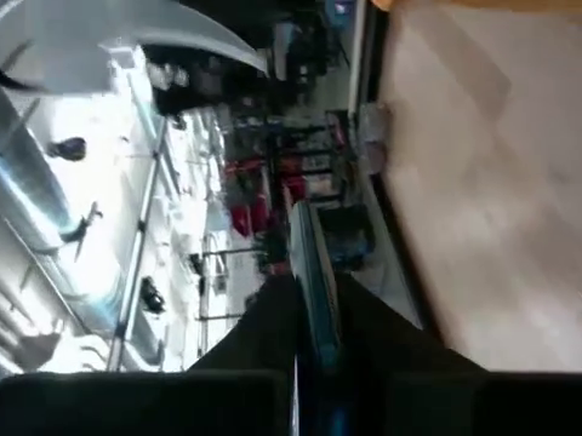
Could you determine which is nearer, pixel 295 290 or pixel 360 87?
pixel 295 290

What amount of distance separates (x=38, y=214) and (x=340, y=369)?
3760 mm

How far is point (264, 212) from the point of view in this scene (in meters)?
5.066

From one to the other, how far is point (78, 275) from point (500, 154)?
12.418 feet

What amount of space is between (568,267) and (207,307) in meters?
4.841

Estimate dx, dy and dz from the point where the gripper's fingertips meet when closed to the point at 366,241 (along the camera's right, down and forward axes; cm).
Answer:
(83.2, 24.4, 429.3)

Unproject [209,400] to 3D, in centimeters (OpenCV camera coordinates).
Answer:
(-0.7, 1.6, 3.5)

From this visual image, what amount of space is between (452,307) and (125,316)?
396.2cm

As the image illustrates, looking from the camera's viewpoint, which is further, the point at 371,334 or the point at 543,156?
the point at 543,156

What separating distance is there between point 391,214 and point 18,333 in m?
3.169

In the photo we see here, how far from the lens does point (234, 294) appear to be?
4852 mm

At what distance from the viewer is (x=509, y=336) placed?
1.236ft

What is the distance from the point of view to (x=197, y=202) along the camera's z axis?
509.7 cm

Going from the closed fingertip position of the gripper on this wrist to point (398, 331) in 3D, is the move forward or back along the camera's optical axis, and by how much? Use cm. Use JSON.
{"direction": "back", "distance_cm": 3.9}

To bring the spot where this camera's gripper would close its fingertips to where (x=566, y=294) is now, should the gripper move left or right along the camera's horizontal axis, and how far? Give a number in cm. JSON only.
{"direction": "right", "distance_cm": 19.9}

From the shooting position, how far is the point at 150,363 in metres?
4.198

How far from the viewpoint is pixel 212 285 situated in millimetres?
4888

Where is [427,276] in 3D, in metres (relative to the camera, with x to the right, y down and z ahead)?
(0.194, 0.084, 0.566)

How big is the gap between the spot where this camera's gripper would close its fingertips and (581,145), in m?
0.258

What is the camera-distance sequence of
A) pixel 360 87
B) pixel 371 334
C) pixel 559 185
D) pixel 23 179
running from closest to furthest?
pixel 371 334 → pixel 559 185 → pixel 360 87 → pixel 23 179

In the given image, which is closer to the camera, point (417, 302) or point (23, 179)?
point (417, 302)

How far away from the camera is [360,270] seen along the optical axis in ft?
15.671

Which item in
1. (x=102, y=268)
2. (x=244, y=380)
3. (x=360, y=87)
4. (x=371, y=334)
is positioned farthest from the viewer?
(x=102, y=268)

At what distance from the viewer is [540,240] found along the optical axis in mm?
321

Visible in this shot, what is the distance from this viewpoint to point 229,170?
5152 millimetres

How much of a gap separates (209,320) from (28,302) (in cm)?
219.2

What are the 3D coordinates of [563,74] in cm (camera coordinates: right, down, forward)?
(19.1, -10.1, 27.9)
